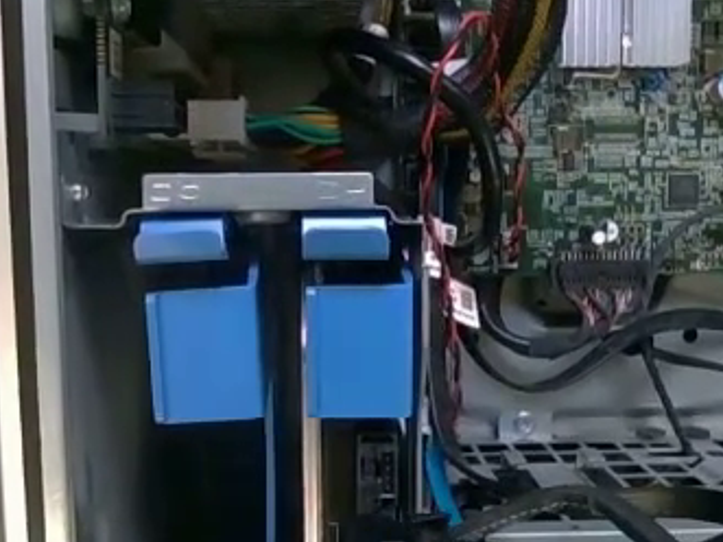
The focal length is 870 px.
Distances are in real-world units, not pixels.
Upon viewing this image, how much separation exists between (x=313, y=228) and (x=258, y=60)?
150mm

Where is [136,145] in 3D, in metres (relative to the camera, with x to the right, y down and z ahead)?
(-0.048, -0.027, 0.183)

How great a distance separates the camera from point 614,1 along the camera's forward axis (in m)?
0.298

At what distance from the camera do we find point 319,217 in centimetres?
16.8

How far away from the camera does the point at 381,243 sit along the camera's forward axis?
0.164 metres

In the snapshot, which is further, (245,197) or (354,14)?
(354,14)

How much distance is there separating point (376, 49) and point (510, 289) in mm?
114

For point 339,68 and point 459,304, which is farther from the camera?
point 339,68

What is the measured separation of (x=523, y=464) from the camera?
296 millimetres

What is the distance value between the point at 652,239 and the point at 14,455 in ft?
0.816

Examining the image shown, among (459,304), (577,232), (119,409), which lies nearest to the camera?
(119,409)

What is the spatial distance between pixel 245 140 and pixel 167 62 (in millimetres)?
31

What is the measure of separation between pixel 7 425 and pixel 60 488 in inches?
7.15

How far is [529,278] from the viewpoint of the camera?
1.028 feet

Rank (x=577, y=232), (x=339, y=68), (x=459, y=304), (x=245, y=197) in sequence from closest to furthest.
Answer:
(x=245, y=197) → (x=459, y=304) → (x=339, y=68) → (x=577, y=232)

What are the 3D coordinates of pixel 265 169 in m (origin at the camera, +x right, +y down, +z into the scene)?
(-0.026, -0.027, 0.228)

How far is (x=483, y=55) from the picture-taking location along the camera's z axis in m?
0.242

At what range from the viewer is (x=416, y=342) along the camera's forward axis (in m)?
0.179

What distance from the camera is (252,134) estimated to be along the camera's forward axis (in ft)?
0.745

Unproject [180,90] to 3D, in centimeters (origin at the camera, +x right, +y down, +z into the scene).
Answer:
(-4.1, -4.1, 19.6)

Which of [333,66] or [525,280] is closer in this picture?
[333,66]

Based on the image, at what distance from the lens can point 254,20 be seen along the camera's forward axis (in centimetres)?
26.9

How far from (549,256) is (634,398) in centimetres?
6.7
